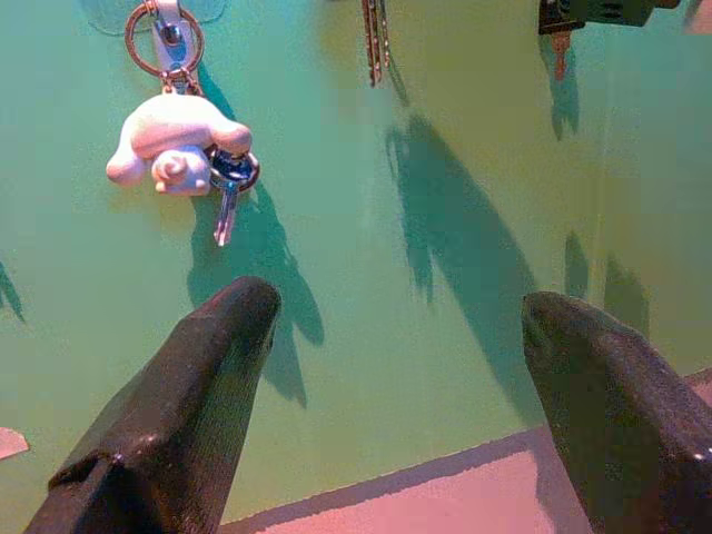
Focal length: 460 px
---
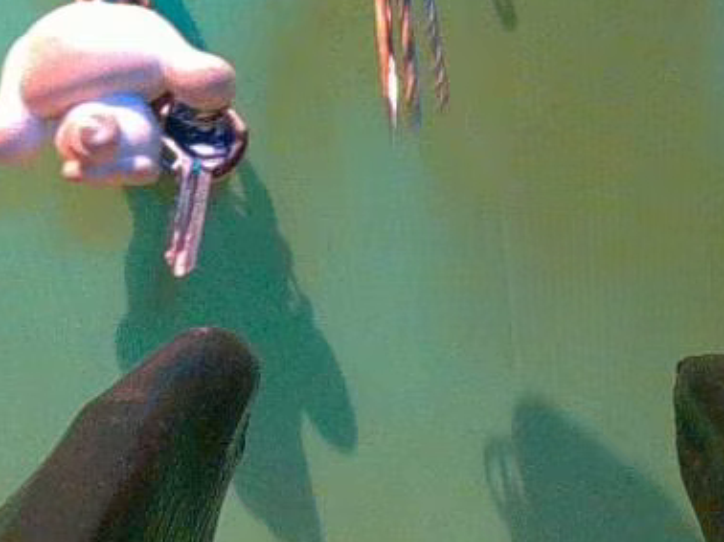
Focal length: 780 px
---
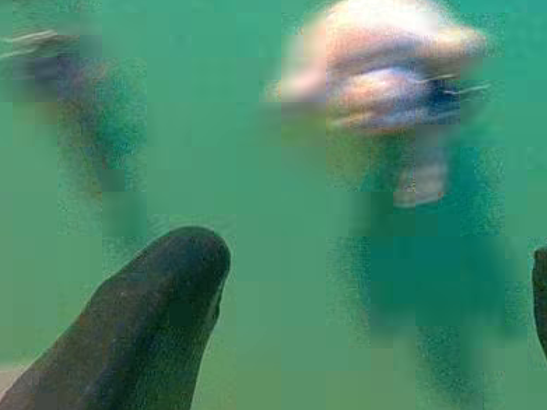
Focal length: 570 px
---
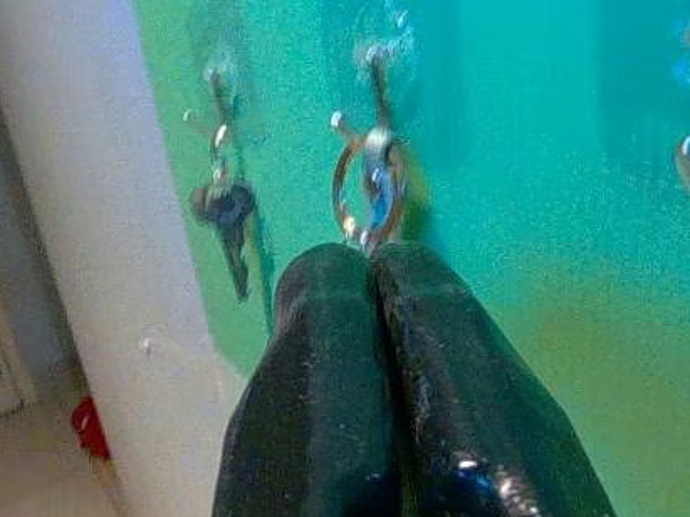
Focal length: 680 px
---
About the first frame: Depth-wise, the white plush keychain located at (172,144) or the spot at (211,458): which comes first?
The spot at (211,458)
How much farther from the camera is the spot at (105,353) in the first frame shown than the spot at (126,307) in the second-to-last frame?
13.8 centimeters
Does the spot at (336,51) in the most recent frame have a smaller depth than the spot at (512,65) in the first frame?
Yep
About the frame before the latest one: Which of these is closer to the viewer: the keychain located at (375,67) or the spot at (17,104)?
The keychain located at (375,67)
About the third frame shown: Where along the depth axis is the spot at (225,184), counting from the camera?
18.2 centimeters
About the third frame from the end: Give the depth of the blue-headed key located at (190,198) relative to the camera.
16.3 centimeters
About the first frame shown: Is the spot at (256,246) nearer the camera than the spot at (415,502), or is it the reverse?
The spot at (256,246)
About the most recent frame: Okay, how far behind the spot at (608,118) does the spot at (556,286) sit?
2.3 centimeters
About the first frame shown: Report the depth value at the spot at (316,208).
21.4 centimeters
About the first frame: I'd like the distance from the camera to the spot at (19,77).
16.5 centimeters
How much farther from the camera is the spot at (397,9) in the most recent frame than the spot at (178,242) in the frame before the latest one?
6.0 centimeters
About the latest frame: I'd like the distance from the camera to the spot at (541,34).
12.5 centimeters
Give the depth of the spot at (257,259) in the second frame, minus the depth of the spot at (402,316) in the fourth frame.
12.9 centimeters
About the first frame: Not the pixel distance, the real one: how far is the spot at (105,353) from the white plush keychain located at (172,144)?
12.4 centimeters
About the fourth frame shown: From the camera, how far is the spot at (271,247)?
25.6 centimeters
